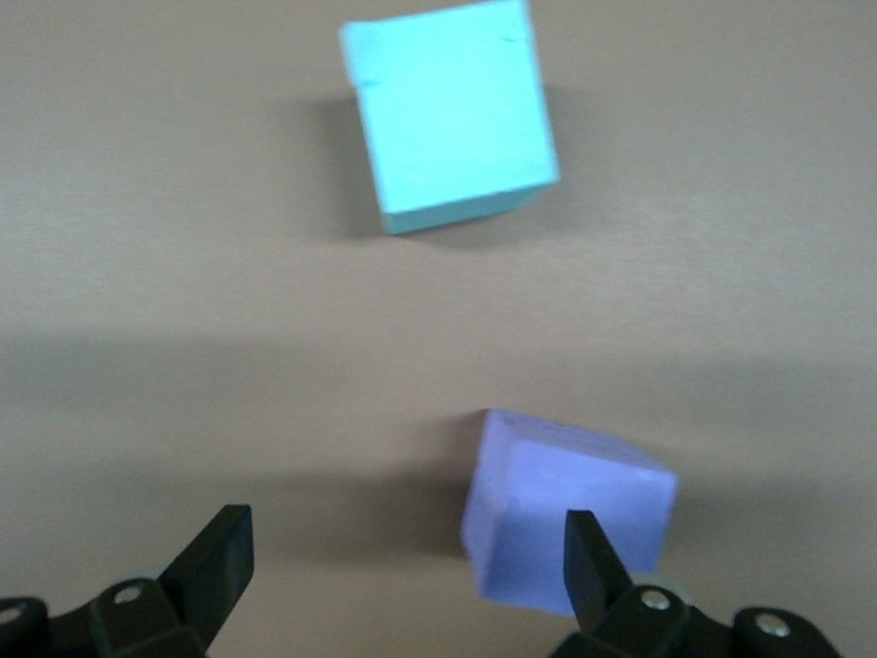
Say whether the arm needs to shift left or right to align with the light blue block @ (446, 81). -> right
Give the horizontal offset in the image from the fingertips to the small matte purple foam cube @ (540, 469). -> right: 44 millimeters
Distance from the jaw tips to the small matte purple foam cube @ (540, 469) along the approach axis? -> 21 millimeters
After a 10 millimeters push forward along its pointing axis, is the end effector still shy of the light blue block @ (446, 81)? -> yes
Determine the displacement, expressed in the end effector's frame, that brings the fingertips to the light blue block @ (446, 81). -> right: 11 millimeters, up: 144 millimeters, forward: 21 millimeters
